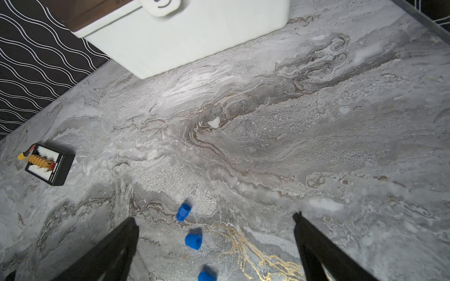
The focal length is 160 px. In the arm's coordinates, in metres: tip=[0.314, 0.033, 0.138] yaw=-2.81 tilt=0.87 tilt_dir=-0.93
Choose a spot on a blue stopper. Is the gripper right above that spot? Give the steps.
Blue stopper: at (185, 209)
Where the gripper would land: (251, 212)
Error right in the picture ≈ -0.093 m
Error up in the picture ≈ 0.002 m
Picture right, in the arm's axes = (cos(yaw), sin(yaw)) = (cos(-2.81), sin(-2.81)) = (-0.946, -0.326)
Picture up, in the arm's axes = (-sin(yaw), cos(yaw)) = (0.326, -0.946)
Move = error right * picture right + error up * picture up = -0.093 * (-0.946, -0.326) + 0.002 * (0.326, -0.946) = (0.089, 0.028) m
Goal = tip + move = (0.314, 0.033) + (0.089, 0.028) = (0.403, 0.061) m
Distance to move = sqrt(0.089^2 + 0.028^2) = 0.093 m
Lined up (within 0.02 m)? 0.093 >= 0.02, so no
